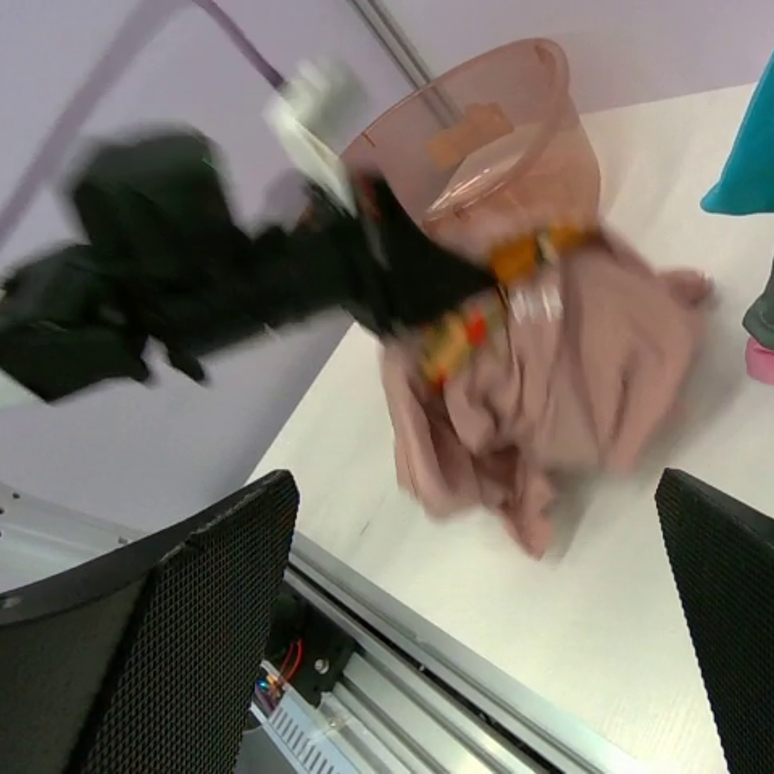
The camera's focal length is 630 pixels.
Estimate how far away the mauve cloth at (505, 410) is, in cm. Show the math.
Actual size ≈ 24.2 cm
Edges: (415, 497), (652, 269)
Apparent size = √((652 - 415)² + (497 - 269)²) = 329 px
Distance from the camera = focal length · actual size / apparent size = 630 · 24.2 / 329 = 46.3 cm
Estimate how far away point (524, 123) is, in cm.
88.7
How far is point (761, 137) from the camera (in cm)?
26.0
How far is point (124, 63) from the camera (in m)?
0.728
